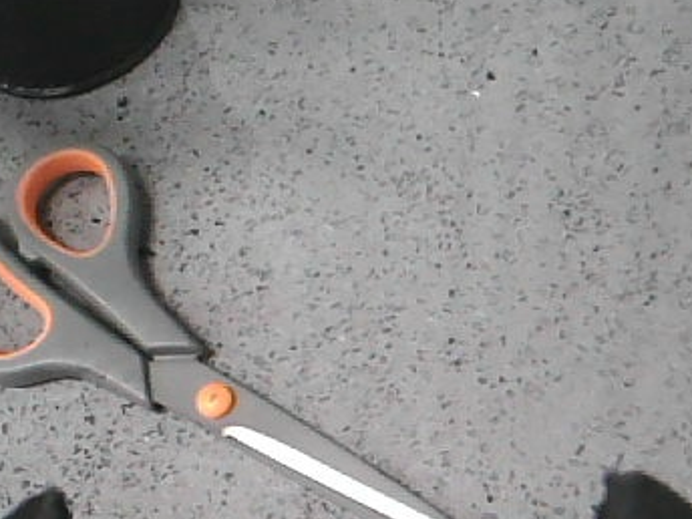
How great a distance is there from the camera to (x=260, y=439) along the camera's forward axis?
0.853ft

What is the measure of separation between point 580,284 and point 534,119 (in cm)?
6.3

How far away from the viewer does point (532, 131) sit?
310 mm

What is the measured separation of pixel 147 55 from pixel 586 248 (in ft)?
0.565

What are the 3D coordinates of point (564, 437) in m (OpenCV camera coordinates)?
(0.056, 0.046, 0.253)

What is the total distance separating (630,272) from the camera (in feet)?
0.908

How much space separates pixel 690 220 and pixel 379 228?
0.090 m

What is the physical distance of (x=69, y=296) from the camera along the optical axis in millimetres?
295

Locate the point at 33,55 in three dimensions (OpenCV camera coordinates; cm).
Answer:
(-10.7, -7.0, 34.1)

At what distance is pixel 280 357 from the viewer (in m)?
0.280

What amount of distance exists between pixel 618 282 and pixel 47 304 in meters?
0.164

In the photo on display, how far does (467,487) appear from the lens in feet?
0.820

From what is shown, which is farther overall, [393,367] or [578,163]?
[578,163]

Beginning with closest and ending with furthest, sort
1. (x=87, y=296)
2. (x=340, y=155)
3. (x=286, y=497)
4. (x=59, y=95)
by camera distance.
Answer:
(x=286, y=497) → (x=87, y=296) → (x=340, y=155) → (x=59, y=95)

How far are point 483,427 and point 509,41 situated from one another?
140 millimetres

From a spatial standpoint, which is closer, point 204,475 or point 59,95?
point 204,475

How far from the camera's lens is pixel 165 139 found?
13.08 inches

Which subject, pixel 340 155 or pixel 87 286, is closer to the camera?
pixel 87 286

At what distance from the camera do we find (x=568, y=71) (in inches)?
12.65

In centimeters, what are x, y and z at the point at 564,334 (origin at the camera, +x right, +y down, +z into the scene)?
(6.0, 2.1, 26.9)

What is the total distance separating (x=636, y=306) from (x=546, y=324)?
2.5 centimetres

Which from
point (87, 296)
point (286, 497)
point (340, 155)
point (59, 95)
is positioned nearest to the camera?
point (286, 497)

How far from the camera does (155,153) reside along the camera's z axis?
1.081ft
